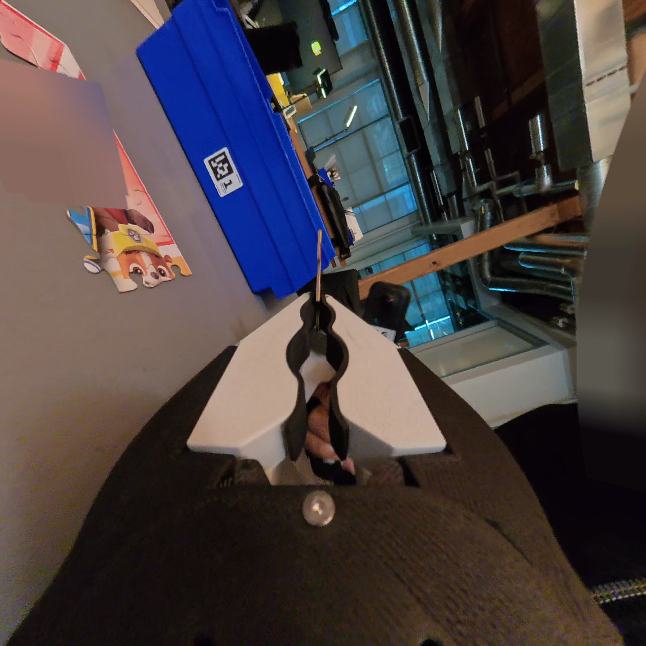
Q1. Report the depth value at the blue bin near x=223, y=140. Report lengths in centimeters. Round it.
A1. about 28 cm

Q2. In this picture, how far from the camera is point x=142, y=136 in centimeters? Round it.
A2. about 23 cm

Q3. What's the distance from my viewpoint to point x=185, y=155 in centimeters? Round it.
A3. about 29 cm

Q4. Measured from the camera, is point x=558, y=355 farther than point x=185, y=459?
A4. yes

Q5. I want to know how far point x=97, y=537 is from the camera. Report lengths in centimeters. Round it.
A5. about 5 cm

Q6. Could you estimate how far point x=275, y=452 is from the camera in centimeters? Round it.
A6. about 7 cm

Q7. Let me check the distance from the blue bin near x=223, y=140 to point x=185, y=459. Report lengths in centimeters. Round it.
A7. about 32 cm

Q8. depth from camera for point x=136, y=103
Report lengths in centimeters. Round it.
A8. about 24 cm

